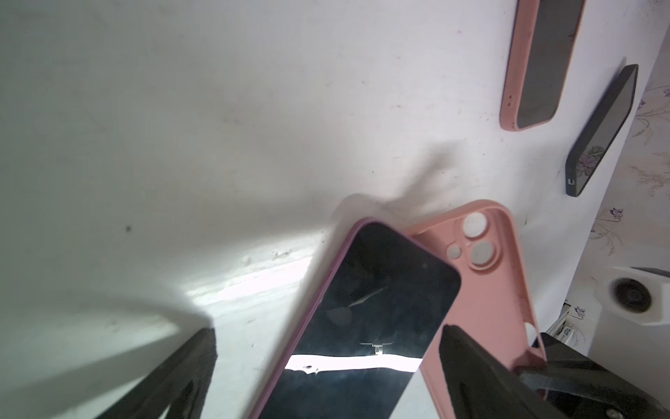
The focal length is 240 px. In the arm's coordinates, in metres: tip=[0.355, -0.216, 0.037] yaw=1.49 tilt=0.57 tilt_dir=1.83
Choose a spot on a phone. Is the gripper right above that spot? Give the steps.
Phone: at (369, 308)
Where the gripper would land: (301, 299)
Gap right in the image ~ 0.031 m
Gap up in the image ~ -0.009 m
Image right, in the arm's axes = (cos(yaw), sin(yaw)) = (cos(1.49), sin(1.49)) = (0.081, 0.997)
Image up, in the arm's axes = (-sin(yaw), cos(yaw)) = (-0.997, 0.081)
Move = gap right * image right + gap up * image up = 0.031 * (0.081, 0.997) + (-0.009) * (-0.997, 0.081) = (0.011, 0.030) m
Goal = tip + move = (0.355, -0.216) + (0.011, 0.030) = (0.366, -0.186) m
Distance to move = sqrt(0.011**2 + 0.030**2) = 0.032 m
Lined up (within 0.02 m)? 0.032 >= 0.02, so no
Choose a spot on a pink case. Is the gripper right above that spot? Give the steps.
Pink case: at (512, 77)
Where the gripper would land: (301, 299)
Gap right in the image ~ 0.154 m
Gap up in the image ~ 0.108 m
Image right, in the arm's axes = (cos(yaw), sin(yaw)) = (cos(1.49), sin(1.49)) = (0.081, 0.997)
Image up, in the arm's axes = (-sin(yaw), cos(yaw)) = (-0.997, 0.081)
Move = gap right * image right + gap up * image up = 0.154 * (0.081, 0.997) + 0.108 * (-0.997, 0.081) = (-0.095, 0.162) m
Goal = tip + move = (0.355, -0.216) + (-0.095, 0.162) = (0.260, -0.054) m
Distance to move = sqrt((-0.095)**2 + 0.162**2) = 0.188 m
Lined up (within 0.02 m)? 0.188 >= 0.02, so no
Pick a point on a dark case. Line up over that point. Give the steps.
Dark case: at (601, 134)
Where the gripper would land: (301, 299)
Gap right in the image ~ 0.397 m
Gap up in the image ~ 0.072 m
Image right, in the arm's axes = (cos(yaw), sin(yaw)) = (cos(1.49), sin(1.49)) = (0.081, 0.997)
Image up, in the arm's axes = (-sin(yaw), cos(yaw)) = (-0.997, 0.081)
Move = gap right * image right + gap up * image up = 0.397 * (0.081, 0.997) + 0.072 * (-0.997, 0.081) = (-0.040, 0.402) m
Goal = tip + move = (0.355, -0.216) + (-0.040, 0.402) = (0.315, 0.186) m
Distance to move = sqrt((-0.040)**2 + 0.402**2) = 0.404 m
Lined up before the move (within 0.02 m)? 0.404 >= 0.02, so no
